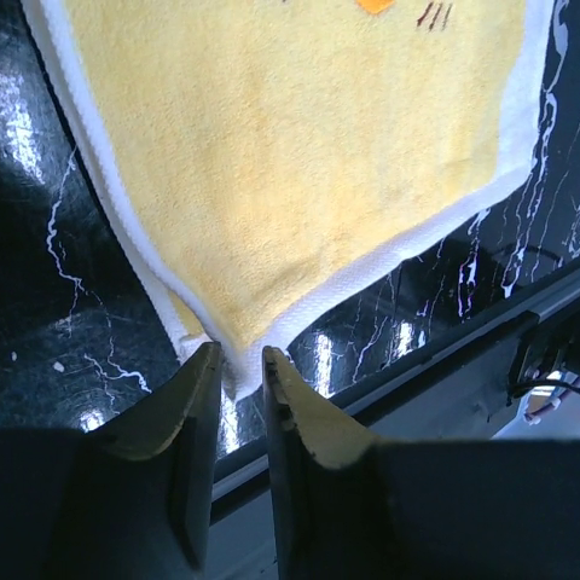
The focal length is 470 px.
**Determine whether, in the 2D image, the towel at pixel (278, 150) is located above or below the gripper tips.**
above

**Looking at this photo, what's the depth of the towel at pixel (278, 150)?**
16.7 cm

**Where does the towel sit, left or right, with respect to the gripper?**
right

